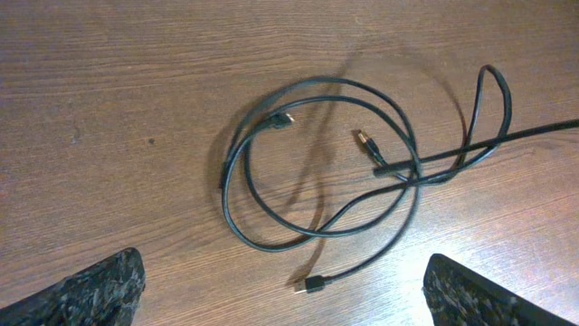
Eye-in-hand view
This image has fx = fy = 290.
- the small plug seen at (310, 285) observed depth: 31.2 centimeters
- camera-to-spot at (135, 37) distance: 30.1 centimeters
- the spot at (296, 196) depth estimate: 32.4 centimeters
